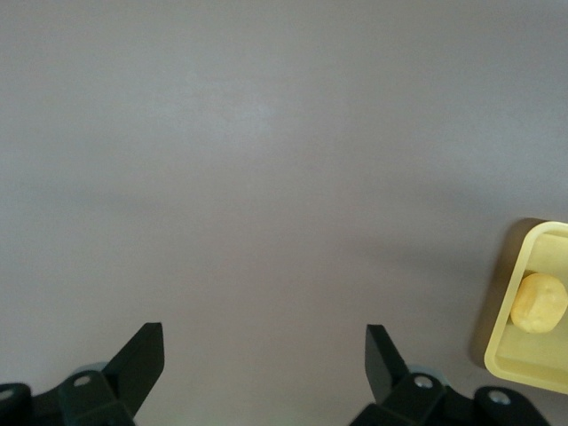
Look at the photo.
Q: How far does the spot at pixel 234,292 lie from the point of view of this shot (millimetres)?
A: 609 millimetres
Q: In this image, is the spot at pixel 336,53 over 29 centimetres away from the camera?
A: yep
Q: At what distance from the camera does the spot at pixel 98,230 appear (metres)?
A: 0.632 metres
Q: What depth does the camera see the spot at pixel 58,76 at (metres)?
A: 0.586 metres
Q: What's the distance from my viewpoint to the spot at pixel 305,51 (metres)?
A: 0.517 metres
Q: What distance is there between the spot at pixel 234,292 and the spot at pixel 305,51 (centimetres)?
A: 41.3 centimetres
